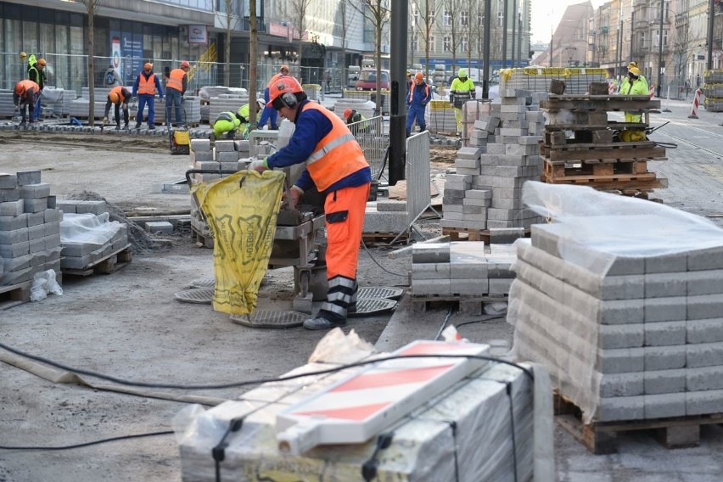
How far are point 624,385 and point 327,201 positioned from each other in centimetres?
368

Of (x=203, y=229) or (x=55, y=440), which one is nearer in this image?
(x=55, y=440)

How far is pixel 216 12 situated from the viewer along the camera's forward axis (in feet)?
177

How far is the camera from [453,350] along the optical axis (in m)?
4.30

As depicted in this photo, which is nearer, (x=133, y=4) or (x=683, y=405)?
(x=683, y=405)

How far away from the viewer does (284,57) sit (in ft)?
222

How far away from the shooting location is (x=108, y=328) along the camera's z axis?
27.9 ft

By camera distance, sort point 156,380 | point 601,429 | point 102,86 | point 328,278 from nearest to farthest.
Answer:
point 601,429 < point 156,380 < point 328,278 < point 102,86

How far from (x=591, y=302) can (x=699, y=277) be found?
0.56 meters

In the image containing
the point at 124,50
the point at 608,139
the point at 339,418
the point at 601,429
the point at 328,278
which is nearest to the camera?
the point at 339,418

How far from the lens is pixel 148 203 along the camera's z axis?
53.0ft

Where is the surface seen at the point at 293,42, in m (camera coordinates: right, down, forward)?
(-4.65, -13.53, 70.69)

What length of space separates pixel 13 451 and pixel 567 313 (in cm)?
307

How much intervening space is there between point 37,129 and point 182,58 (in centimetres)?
2773

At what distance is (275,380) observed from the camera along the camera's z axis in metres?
4.21

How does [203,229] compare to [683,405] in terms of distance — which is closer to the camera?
[683,405]

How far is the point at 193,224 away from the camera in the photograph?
12422 millimetres

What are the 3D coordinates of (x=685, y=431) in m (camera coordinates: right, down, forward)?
(1.62, 0.95, 5.19)

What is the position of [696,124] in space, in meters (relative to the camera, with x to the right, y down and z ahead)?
(12.32, -4.29, 38.25)

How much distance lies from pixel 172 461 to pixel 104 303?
4.23 meters

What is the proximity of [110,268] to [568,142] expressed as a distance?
5.12 metres

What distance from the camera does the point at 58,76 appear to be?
121 feet

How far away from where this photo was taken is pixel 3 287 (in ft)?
29.8
